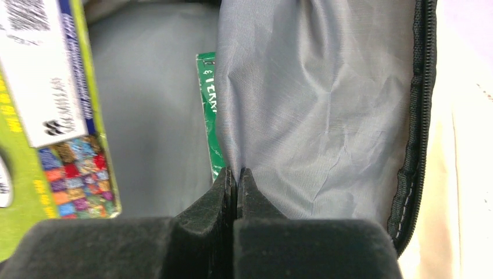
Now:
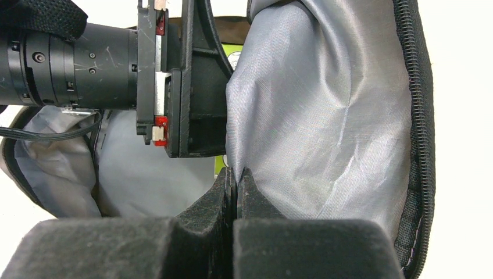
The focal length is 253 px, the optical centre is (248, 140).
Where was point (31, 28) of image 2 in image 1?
moved
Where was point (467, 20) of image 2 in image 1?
out of view
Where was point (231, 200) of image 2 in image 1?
on the gripper
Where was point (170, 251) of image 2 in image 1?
on the gripper
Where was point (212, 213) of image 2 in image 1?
on the gripper
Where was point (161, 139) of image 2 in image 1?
moved
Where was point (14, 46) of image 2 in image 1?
moved
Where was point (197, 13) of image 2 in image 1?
moved
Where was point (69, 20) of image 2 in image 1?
moved
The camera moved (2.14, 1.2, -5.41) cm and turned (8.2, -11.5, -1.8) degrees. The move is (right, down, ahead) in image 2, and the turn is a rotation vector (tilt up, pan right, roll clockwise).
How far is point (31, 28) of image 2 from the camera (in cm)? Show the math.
Same point in image 1: it moved, so can't triangulate
Depth by eye ≈ 13.1 cm
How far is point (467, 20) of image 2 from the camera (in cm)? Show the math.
Same point in image 1: out of view, so can't triangulate
Depth by eye ≈ 28.9 cm
